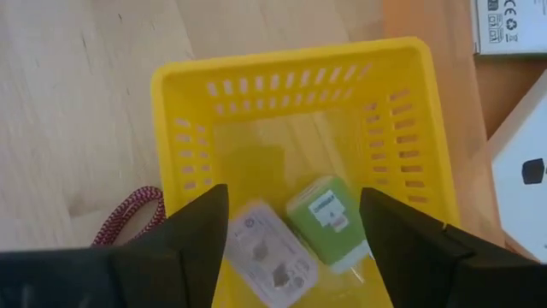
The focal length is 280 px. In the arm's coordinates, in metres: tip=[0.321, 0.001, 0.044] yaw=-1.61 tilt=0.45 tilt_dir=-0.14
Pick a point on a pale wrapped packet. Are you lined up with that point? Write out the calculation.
Pale wrapped packet: at (267, 256)
Spot straight below the gripper: (288, 194)
Gap right in the image ≈ -0.012 m
Gap up in the image ≈ -0.023 m
Image right, in the arm's axes = (cos(yaw), sin(yaw)) = (cos(-1.61), sin(-1.61)) = (-0.039, -0.999)
Image up, in the arm's axes = (-sin(yaw), cos(yaw)) = (0.999, -0.039)
Move = gap right * image right + gap up * image up = -0.012 * (-0.039, -0.999) + (-0.023) * (0.999, -0.039) = (-0.023, 0.013) m
Target = tip + move = (0.321, 0.001) + (-0.023, 0.013) = (0.298, 0.014) m
Distance to move = sqrt((-0.023)^2 + 0.013^2) = 0.026 m
Lined up (within 0.02 m)? 0.026 >= 0.02, so no
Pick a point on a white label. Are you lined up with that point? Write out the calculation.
White label: at (326, 217)
Spot straight below the gripper: (288, 194)
Gap right in the image ≈ 0.015 m
Gap up in the image ≈ -0.008 m
Image right, in the arm's axes = (cos(yaw), sin(yaw)) = (cos(-1.61), sin(-1.61)) = (-0.039, -0.999)
Image up, in the arm's axes = (-sin(yaw), cos(yaw)) = (0.999, -0.039)
Move = gap right * image right + gap up * image up = 0.015 * (-0.039, -0.999) + (-0.008) * (0.999, -0.039) = (-0.009, -0.015) m
Target = tip + move = (0.321, 0.001) + (-0.009, -0.015) = (0.312, -0.014) m
Distance to move = sqrt((-0.009)^2 + (-0.015)^2) = 0.017 m
Lined up (within 0.02 m)? 0.017 < 0.02, so yes
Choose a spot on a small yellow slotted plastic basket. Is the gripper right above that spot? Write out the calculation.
Small yellow slotted plastic basket: at (294, 73)
Spot straight below the gripper: (288, 194)
Gap right in the image ≈ -0.001 m
Gap up in the image ≈ 0.055 m
Image right, in the arm's axes = (cos(yaw), sin(yaw)) = (cos(-1.61), sin(-1.61)) = (-0.039, -0.999)
Image up, in the arm's axes = (-sin(yaw), cos(yaw)) = (0.999, -0.039)
Move = gap right * image right + gap up * image up = -0.001 * (-0.039, -0.999) + 0.055 * (0.999, -0.039) = (0.055, -0.001) m
Target = tip + move = (0.321, 0.001) + (0.055, -0.001) = (0.376, 0.000) m
Distance to move = sqrt(0.055^2 + (-0.001)^2) = 0.055 m
Lined up (within 0.02 m)? 0.055 >= 0.02, so no
